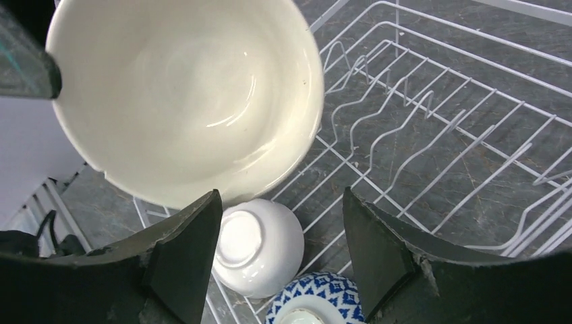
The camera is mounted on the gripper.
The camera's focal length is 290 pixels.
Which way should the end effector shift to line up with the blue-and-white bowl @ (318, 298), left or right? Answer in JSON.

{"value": "right"}

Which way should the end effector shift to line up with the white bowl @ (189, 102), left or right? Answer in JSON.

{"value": "left"}

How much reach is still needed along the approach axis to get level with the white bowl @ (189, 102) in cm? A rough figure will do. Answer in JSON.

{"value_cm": 5}

